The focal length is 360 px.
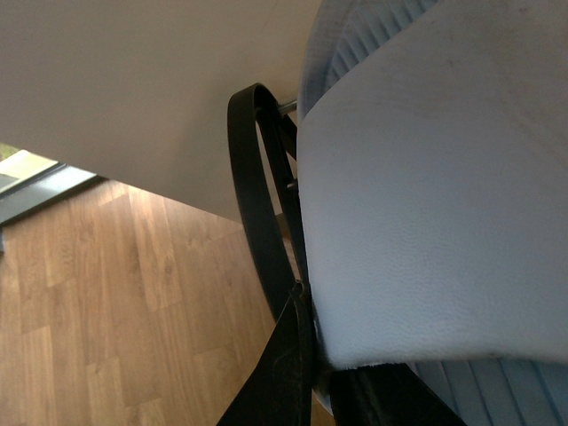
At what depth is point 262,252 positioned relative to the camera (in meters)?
0.145

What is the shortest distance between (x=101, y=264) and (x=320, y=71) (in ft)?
3.066

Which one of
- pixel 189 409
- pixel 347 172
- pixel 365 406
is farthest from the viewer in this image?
pixel 189 409

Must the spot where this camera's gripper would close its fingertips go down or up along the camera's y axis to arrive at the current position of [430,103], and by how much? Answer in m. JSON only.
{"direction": "up", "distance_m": 0.048}

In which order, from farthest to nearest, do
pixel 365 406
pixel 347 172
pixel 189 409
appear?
pixel 189 409
pixel 347 172
pixel 365 406

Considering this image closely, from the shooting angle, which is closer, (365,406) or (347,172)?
(365,406)

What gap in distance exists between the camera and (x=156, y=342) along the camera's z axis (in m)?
0.826

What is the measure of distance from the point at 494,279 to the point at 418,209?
0.019 metres

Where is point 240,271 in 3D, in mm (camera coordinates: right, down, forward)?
(-97, 117, 788)

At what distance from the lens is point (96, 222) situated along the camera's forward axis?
960mm

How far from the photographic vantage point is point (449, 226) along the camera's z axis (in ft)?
0.224

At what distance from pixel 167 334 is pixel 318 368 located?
2.713ft

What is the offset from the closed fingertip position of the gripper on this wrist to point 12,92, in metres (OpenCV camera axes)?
(-0.193, -0.107, 0.137)

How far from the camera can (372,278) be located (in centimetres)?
7.1

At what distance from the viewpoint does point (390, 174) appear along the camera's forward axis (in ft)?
0.252

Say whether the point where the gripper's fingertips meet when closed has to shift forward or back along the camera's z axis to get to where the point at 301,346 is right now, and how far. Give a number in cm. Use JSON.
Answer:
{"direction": "back", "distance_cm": 3.2}

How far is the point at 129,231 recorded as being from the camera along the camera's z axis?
916 millimetres

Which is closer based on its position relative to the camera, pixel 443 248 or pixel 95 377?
pixel 443 248

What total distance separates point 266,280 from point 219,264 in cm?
68.6

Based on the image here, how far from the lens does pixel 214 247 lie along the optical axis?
821 millimetres

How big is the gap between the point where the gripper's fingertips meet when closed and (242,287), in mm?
696

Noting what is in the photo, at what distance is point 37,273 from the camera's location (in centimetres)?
100.5

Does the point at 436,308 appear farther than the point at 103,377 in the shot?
No

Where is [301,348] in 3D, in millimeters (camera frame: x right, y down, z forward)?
(3, 25, 69)

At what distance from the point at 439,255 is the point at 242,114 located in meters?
0.137

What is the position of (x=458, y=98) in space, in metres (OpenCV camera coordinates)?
(0.039, -0.027, 0.078)
